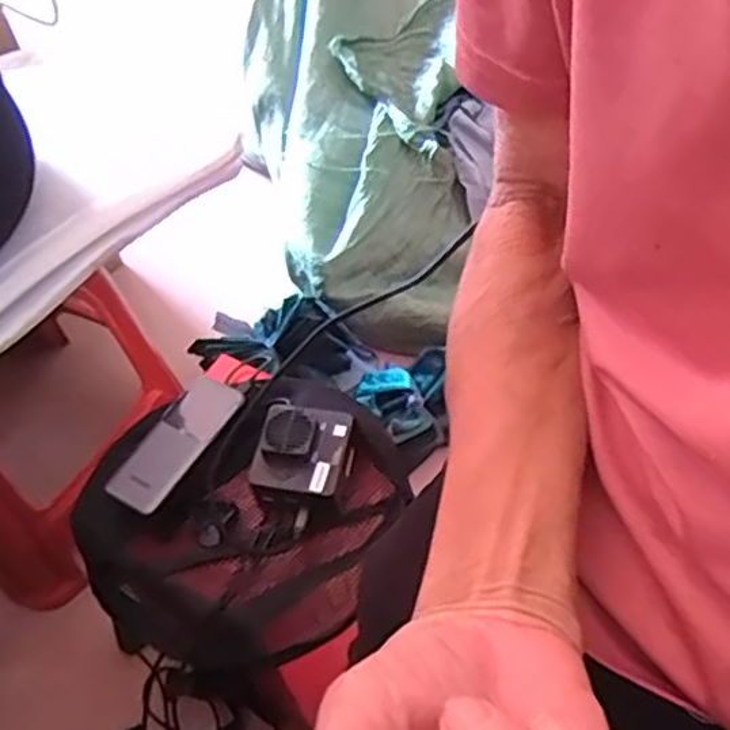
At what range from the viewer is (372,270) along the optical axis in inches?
42.91

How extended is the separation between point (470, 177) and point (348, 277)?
22.4cm

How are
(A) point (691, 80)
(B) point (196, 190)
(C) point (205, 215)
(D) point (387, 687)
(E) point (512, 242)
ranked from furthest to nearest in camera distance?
1. (C) point (205, 215)
2. (B) point (196, 190)
3. (E) point (512, 242)
4. (D) point (387, 687)
5. (A) point (691, 80)

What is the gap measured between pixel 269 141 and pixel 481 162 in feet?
1.069

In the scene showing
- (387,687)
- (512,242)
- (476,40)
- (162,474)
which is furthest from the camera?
(162,474)

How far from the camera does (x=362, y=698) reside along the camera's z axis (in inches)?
8.30

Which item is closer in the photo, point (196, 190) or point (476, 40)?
point (476, 40)

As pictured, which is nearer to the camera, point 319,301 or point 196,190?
point 196,190

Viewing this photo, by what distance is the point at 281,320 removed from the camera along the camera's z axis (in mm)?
1108

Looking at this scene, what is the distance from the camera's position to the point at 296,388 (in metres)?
0.699

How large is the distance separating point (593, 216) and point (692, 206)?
4.0 centimetres

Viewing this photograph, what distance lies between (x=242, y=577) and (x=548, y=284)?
39.4cm

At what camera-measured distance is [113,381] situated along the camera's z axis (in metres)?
1.397

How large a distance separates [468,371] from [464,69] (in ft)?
0.398

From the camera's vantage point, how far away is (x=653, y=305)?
24.7 centimetres

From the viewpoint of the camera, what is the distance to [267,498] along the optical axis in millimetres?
642

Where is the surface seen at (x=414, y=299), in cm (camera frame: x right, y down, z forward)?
(7.0, -9.3, 110.7)

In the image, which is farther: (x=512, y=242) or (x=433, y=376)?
(x=433, y=376)

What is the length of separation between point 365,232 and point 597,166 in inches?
33.86

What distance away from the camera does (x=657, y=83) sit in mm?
198

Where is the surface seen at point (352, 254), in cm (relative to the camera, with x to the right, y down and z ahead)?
(-1.8, -15.2, 107.8)

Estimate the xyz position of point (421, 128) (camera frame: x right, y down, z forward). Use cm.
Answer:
(7.8, -32.8, 108.3)

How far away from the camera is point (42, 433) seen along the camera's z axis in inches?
50.97
